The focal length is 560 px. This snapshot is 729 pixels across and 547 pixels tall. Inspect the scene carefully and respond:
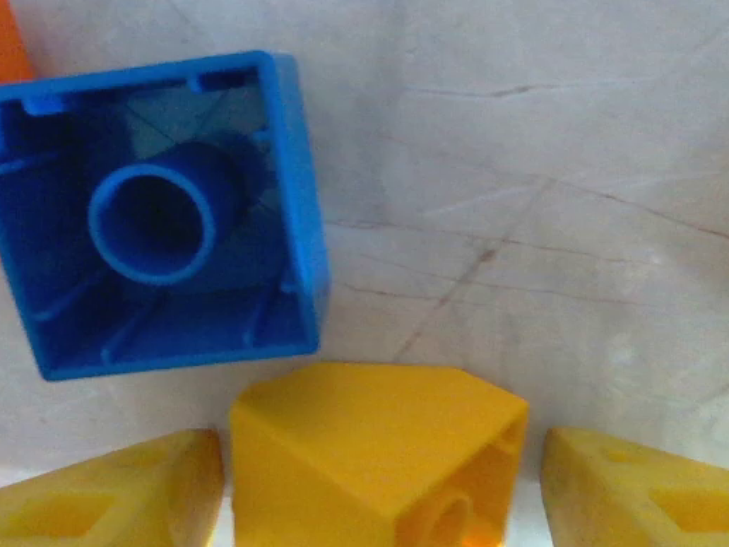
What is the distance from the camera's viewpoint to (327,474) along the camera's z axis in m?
0.065

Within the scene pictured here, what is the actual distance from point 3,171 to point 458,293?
0.195ft

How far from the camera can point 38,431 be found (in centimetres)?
9.4

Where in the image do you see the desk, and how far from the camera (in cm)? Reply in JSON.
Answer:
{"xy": [567, 120], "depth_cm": 7.5}

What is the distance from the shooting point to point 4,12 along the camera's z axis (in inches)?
2.56

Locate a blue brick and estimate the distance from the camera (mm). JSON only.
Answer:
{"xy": [143, 212], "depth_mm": 67}

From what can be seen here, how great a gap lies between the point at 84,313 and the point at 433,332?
4.8cm

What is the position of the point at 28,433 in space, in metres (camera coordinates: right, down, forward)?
(-0.056, 0.027, 0.094)

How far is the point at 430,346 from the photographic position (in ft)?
0.285

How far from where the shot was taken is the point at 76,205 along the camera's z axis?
0.070 m

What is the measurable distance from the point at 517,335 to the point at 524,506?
0.109 feet

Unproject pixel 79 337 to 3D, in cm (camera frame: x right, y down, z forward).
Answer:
(-3.4, 0.8, 6.7)

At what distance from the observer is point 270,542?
0.249ft

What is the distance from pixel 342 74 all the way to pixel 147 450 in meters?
0.061

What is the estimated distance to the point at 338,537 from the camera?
0.065 metres

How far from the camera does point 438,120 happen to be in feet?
0.246
